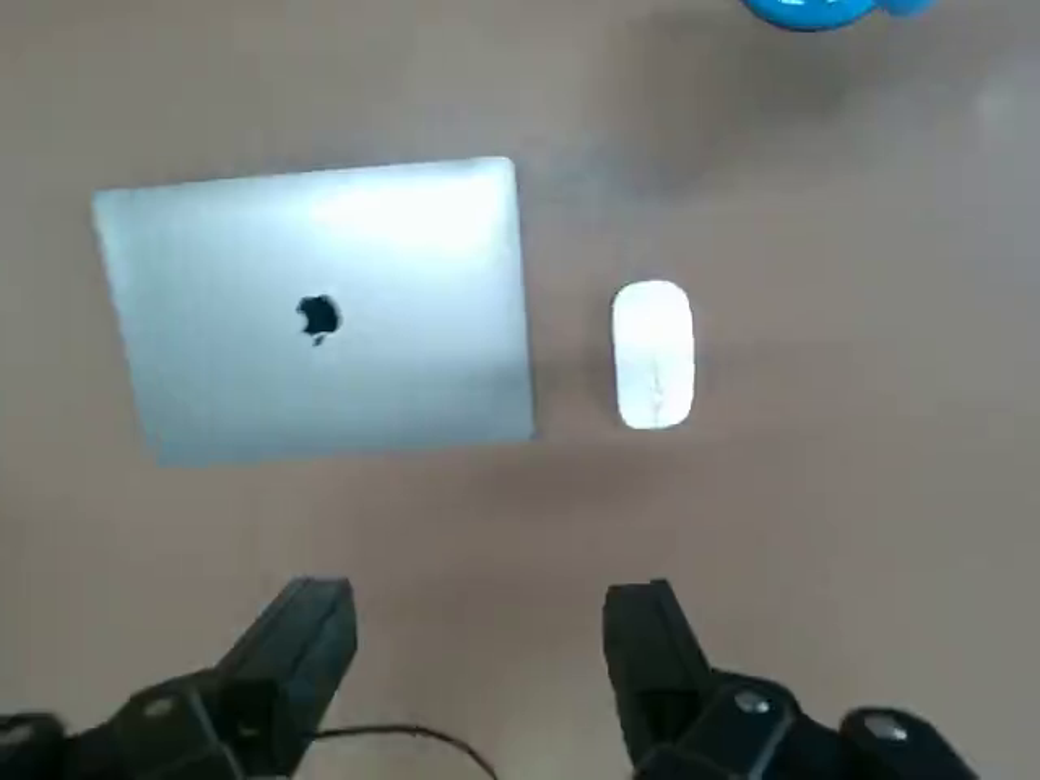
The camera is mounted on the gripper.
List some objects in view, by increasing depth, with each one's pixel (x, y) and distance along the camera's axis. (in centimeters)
- white computer mouse: [652, 320], 46.6 cm
- silver laptop: [314, 314], 46.9 cm

